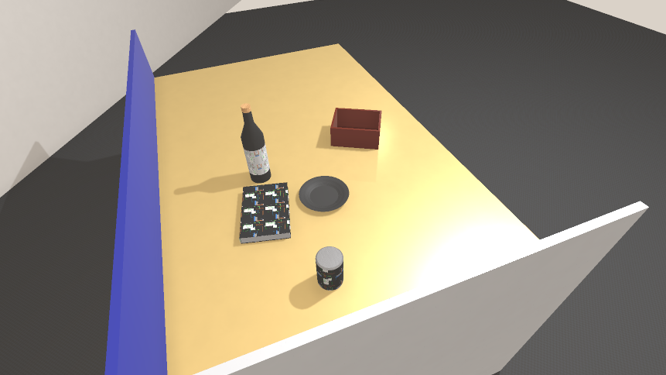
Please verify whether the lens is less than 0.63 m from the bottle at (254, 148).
no
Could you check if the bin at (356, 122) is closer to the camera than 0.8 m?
no
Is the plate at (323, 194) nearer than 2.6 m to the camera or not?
yes
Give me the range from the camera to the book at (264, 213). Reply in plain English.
The depth is 1.13 m.
